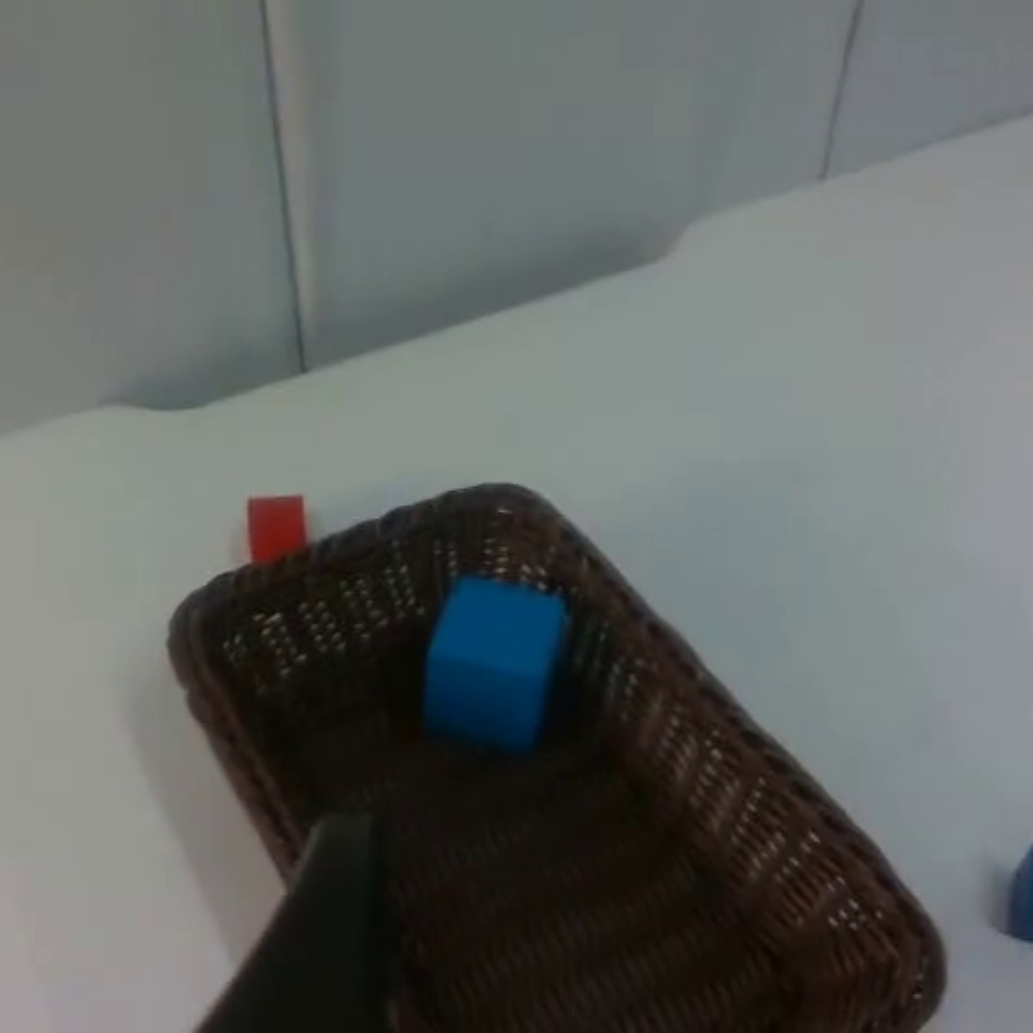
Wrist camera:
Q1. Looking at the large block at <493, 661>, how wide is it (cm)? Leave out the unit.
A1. 5.4

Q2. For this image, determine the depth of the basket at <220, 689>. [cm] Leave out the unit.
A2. 53.7

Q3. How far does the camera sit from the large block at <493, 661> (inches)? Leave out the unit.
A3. 21.5

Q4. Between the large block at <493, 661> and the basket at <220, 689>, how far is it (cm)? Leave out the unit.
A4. 11.3

